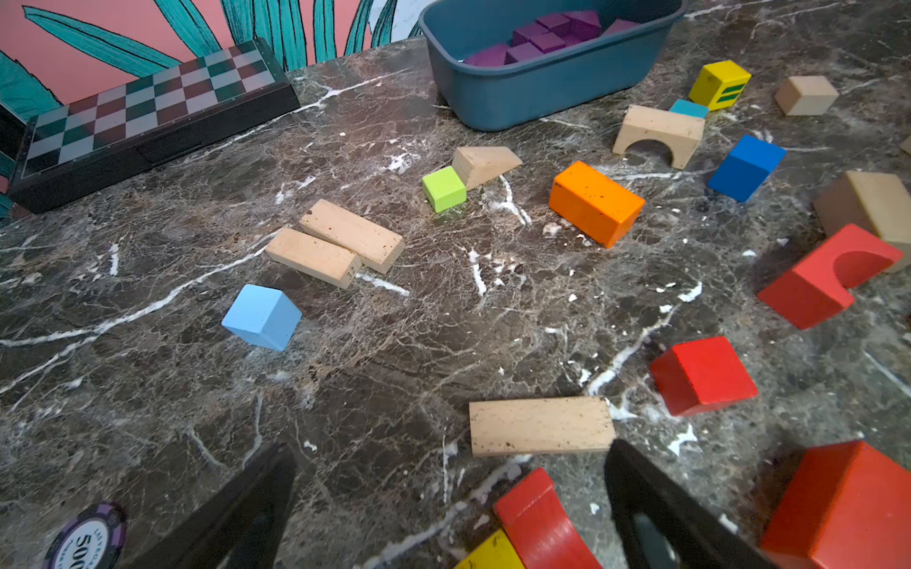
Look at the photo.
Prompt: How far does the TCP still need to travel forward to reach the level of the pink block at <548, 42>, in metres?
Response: 0.359 m.

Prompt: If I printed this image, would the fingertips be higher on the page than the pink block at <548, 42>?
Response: No.

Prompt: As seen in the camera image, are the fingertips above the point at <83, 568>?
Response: Yes.

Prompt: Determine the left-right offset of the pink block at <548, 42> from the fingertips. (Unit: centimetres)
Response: Right by 11.1 cm.

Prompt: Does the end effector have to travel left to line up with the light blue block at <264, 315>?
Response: Yes.

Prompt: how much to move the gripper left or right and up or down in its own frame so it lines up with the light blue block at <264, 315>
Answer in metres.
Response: Left by 0.117 m, then down by 0.024 m.

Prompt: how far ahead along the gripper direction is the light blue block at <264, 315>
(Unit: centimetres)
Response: 10.9 cm.

